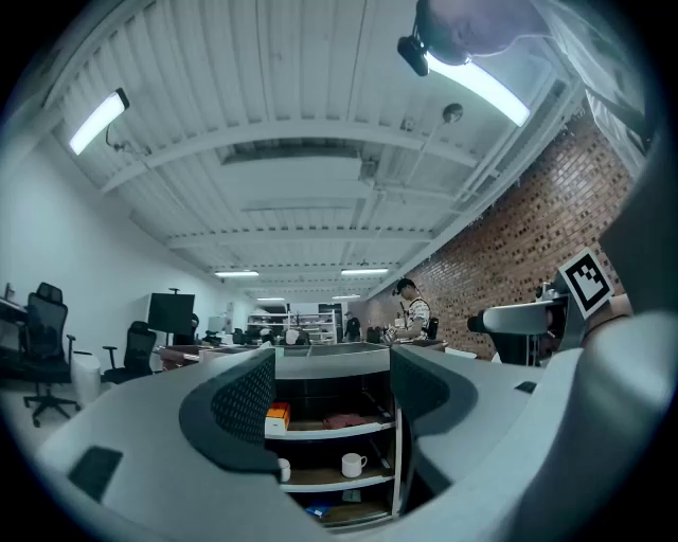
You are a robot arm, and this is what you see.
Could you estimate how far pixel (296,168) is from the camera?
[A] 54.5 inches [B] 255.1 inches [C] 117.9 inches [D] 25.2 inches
A

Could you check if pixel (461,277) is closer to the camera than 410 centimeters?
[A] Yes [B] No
A

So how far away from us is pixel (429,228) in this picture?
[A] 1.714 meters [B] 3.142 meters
B

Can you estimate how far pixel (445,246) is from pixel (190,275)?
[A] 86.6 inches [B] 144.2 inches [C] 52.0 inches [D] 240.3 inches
D

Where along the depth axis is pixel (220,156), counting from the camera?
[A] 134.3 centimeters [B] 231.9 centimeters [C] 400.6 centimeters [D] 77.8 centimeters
A

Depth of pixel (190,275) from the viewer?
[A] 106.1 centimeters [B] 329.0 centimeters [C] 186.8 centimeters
B

